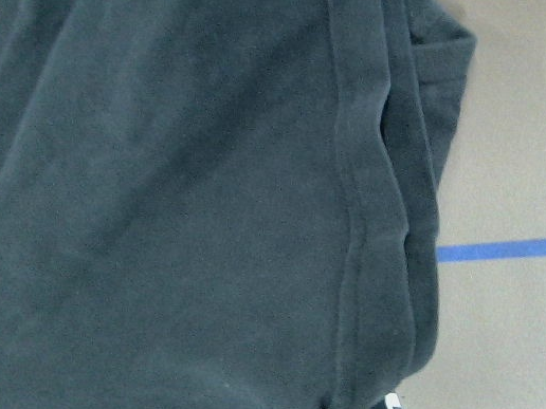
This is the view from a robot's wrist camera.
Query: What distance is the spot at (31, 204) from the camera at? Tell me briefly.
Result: Somewhere near 10.6 in.
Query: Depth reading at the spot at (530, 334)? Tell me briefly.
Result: Close to 10.7 in.
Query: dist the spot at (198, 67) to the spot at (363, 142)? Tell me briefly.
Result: Just about 3.6 in.
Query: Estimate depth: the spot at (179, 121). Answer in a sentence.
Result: It's about 10.0 in away.
